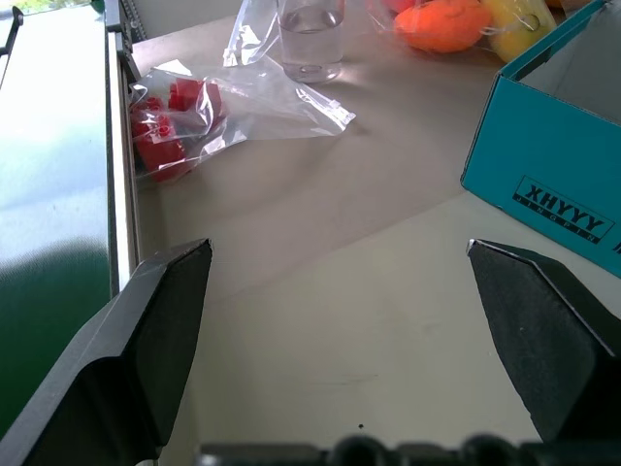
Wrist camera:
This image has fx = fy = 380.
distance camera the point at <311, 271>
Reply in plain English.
The z-distance from the camera to the point at <311, 271> is 24.7 centimeters.

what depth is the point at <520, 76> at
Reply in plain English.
The distance from the camera to the point at <520, 76> comes out to 23.0 centimeters.

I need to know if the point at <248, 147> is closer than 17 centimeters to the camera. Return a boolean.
False

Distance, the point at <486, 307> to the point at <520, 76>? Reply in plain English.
The vector from the point at <486, 307> to the point at <520, 76> has a length of 19.5 centimeters.

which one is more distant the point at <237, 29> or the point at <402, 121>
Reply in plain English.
Looking at the point at <237, 29> and the point at <402, 121>, the one further back is the point at <237, 29>.

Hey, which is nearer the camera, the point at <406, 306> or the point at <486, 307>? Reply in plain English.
When the point at <406, 306> and the point at <486, 307> are compared by distance to the camera, the closer is the point at <486, 307>.

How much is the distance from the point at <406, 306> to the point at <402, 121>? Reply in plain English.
Measured point to point, the point at <406, 306> and the point at <402, 121> are 17.9 centimeters apart.

